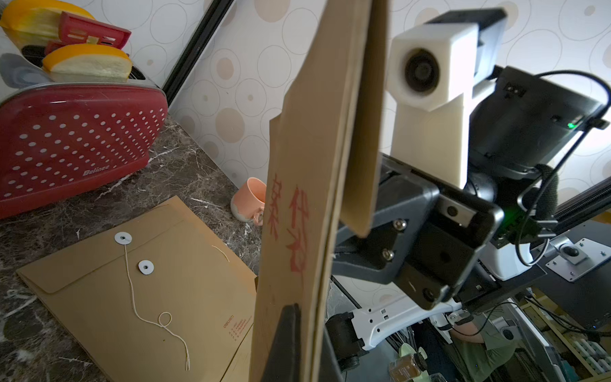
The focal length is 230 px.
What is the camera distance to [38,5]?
0.244 m

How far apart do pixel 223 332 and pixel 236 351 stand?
3.8cm

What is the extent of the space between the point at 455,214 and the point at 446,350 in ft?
5.632

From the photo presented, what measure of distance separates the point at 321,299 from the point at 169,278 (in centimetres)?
42.5

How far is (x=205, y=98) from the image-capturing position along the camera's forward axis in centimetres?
73.5

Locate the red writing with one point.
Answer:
[290, 227]

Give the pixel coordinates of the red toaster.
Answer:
[64, 153]

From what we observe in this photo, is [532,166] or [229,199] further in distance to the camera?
[229,199]

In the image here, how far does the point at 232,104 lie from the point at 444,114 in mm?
710

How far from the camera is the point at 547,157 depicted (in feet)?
0.526

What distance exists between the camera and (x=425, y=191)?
128 mm

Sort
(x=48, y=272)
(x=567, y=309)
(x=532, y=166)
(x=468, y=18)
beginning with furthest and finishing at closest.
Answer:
(x=567, y=309), (x=48, y=272), (x=532, y=166), (x=468, y=18)

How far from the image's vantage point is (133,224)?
40.9cm

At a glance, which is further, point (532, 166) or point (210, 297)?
point (210, 297)

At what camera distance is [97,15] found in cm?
43.4

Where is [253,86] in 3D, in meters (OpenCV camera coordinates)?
(-0.160, -0.300, 0.692)

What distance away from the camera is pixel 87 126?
29.2 centimetres

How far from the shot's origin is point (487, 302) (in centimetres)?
39.5

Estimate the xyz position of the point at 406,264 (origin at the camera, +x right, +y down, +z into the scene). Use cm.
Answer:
(6.4, 4.4, 14.9)
